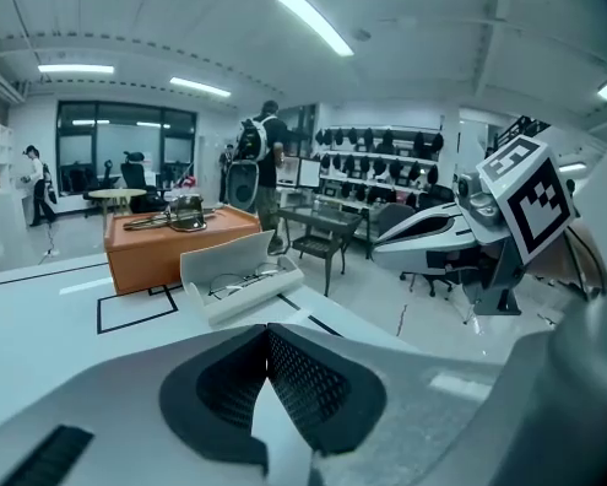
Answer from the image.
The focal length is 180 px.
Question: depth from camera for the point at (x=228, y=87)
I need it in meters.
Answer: 2.92 meters

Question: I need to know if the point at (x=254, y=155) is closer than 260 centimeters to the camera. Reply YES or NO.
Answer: YES

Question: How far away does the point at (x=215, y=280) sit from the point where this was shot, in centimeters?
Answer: 25 centimeters

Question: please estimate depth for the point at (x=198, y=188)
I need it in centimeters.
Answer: 434 centimeters

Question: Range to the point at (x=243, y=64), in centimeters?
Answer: 224 centimeters

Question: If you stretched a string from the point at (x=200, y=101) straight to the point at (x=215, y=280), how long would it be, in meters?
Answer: 5.57 meters

